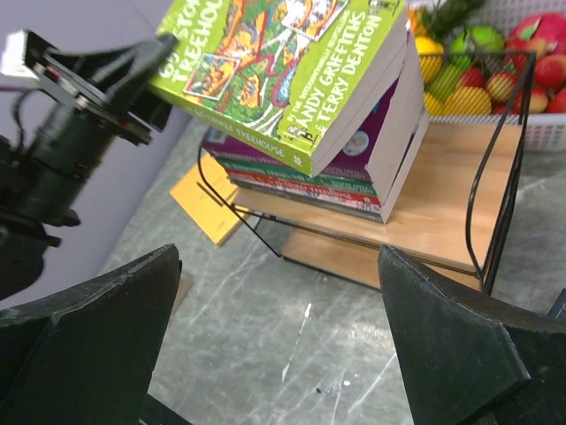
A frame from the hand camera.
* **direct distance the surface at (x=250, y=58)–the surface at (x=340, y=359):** 0.373 m
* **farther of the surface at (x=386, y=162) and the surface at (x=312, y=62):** the surface at (x=386, y=162)
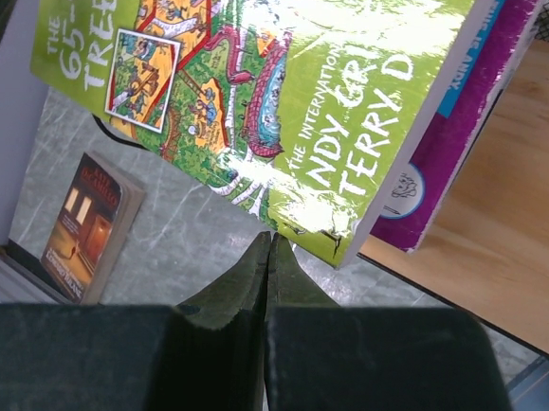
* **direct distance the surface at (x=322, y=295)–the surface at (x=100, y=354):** 0.060 m
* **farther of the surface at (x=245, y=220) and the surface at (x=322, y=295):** the surface at (x=245, y=220)
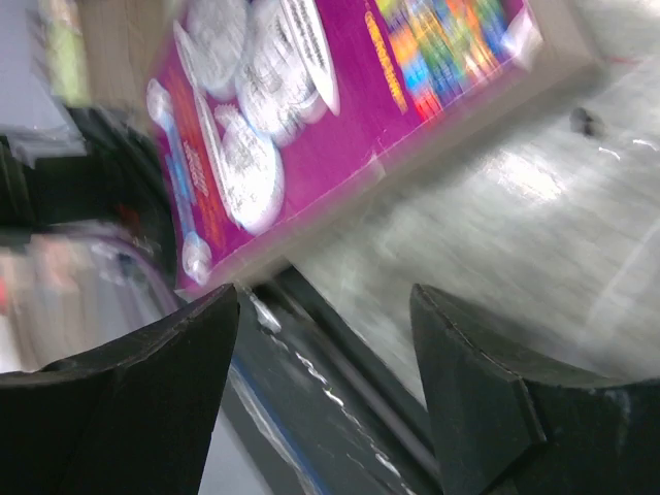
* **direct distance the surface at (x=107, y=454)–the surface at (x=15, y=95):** 0.621 m
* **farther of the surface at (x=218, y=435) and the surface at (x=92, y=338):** the surface at (x=92, y=338)
